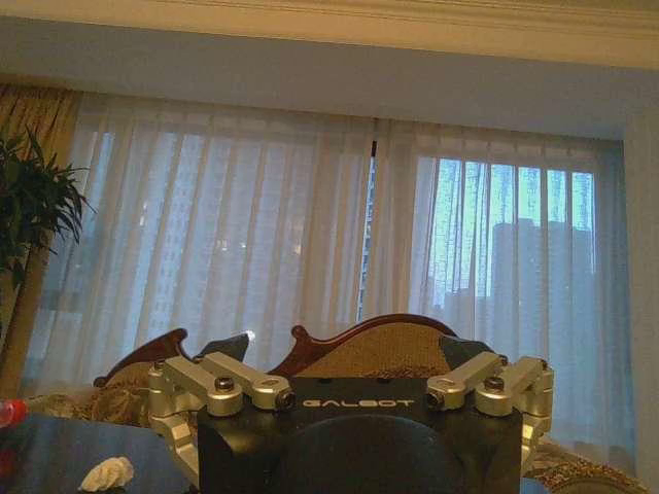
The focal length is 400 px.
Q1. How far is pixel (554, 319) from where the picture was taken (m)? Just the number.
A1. 2.44

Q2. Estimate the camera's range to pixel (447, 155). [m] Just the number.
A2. 2.68

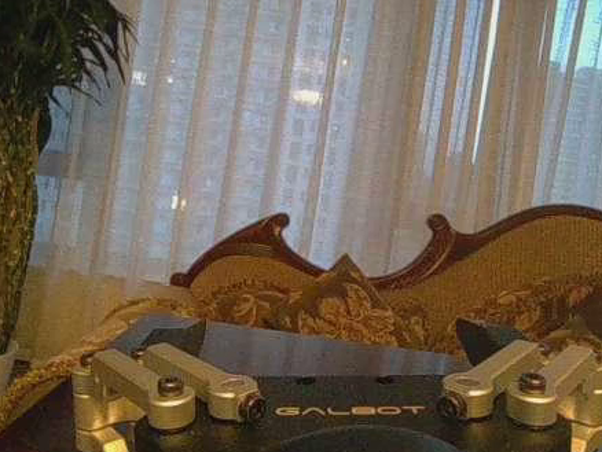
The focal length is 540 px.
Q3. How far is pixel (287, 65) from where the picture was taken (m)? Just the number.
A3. 2.48

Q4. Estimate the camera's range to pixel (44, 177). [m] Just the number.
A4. 2.46

